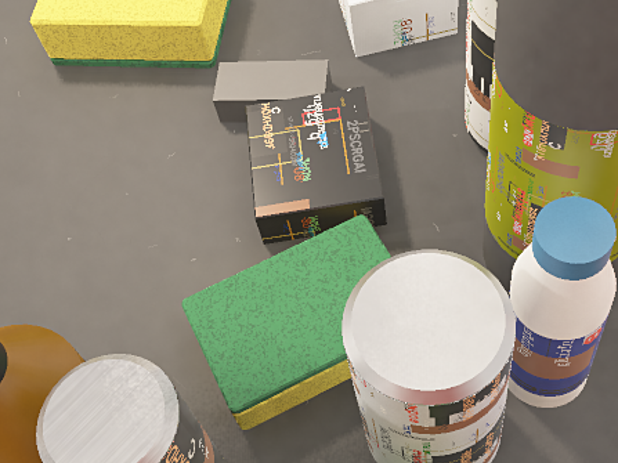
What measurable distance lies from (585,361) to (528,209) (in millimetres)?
73

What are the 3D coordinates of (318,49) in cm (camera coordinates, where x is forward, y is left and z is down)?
(58.7, -0.6, -11.7)

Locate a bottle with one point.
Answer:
(562, 300)

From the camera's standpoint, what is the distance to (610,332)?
0.46 metres

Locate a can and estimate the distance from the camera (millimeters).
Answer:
(141, 459), 313 millimeters

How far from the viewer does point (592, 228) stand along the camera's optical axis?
0.34 metres

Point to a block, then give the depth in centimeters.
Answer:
(266, 84), 54.9 centimeters

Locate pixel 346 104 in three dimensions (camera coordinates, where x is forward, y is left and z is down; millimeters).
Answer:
(523, -22, -73)

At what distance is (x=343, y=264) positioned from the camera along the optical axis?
1.524ft

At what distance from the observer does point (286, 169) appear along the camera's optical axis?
1.653ft

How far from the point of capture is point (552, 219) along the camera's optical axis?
344mm

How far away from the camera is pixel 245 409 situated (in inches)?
17.08

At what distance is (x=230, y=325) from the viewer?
1.491 ft

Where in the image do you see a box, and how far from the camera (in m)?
[313,165], 0.503 m

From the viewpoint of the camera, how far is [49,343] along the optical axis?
372mm

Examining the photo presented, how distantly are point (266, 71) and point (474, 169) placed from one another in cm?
14.0
